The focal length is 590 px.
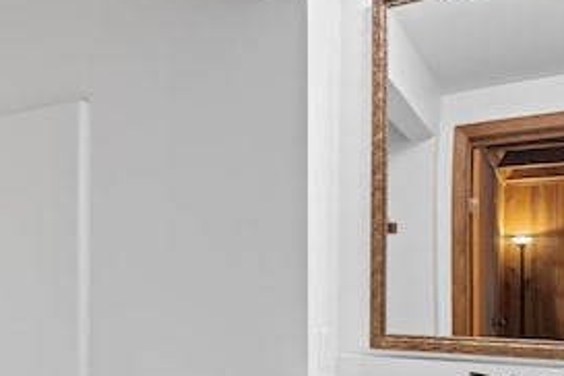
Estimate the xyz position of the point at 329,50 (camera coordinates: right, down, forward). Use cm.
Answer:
(15, -43, 200)

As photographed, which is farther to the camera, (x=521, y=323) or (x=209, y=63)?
(x=209, y=63)

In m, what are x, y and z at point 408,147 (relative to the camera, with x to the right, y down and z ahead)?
(0.40, -0.11, 1.92)

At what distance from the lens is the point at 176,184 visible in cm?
201

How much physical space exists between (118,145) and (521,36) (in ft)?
4.45

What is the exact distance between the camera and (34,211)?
2257mm

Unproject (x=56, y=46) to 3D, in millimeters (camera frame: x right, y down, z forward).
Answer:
(-882, -531, 2357)

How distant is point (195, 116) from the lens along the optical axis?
79.3 inches

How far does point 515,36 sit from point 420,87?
297mm

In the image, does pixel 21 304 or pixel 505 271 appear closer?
pixel 505 271

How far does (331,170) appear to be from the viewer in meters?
1.96

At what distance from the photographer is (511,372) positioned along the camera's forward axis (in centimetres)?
165

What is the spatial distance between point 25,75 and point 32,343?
1.08 metres

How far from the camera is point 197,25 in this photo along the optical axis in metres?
2.06

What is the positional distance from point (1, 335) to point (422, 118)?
181 centimetres

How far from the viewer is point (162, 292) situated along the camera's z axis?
6.50ft

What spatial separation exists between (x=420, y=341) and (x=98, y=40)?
5.19ft

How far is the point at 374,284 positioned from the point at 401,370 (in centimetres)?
29

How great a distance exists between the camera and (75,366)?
81.4 inches

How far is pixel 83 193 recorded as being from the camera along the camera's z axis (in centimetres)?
217

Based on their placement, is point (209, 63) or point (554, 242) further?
point (209, 63)
